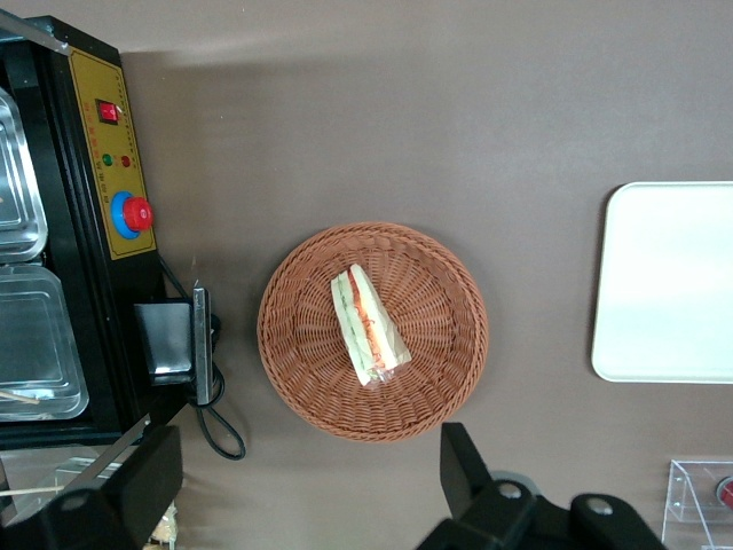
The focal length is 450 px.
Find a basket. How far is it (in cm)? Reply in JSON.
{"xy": [458, 344], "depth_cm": 58.7}
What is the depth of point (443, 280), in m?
0.573
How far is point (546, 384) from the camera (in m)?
0.621
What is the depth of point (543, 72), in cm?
53.5
